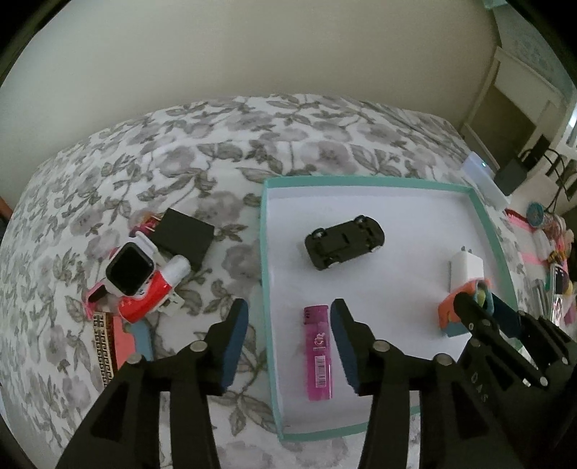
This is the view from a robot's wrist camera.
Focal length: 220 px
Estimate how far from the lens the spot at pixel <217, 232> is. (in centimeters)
Approx. 21.9 cm

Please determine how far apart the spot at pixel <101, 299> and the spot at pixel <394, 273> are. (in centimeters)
Approx. 31.6 cm

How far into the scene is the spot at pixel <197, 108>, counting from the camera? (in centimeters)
Approx. 33.7 cm

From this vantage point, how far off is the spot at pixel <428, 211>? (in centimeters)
Approx. 23.3 cm

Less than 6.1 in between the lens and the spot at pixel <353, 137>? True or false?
False

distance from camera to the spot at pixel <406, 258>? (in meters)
Approx. 0.205 m

